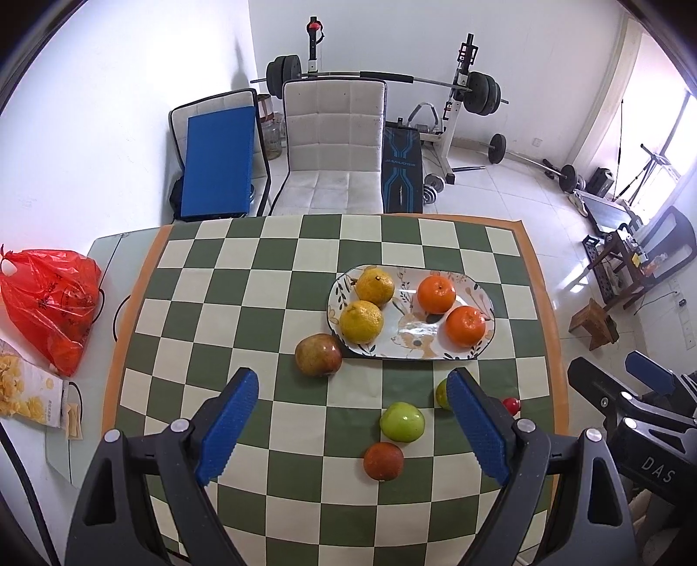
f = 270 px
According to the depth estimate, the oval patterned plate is 404 millimetres from the camera.
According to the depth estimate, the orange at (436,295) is 388 millimetres from the camera.
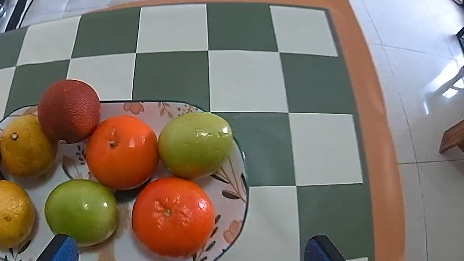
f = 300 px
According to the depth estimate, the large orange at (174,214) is 208 millimetres from the camera.
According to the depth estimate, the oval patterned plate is 240 millimetres from the camera.
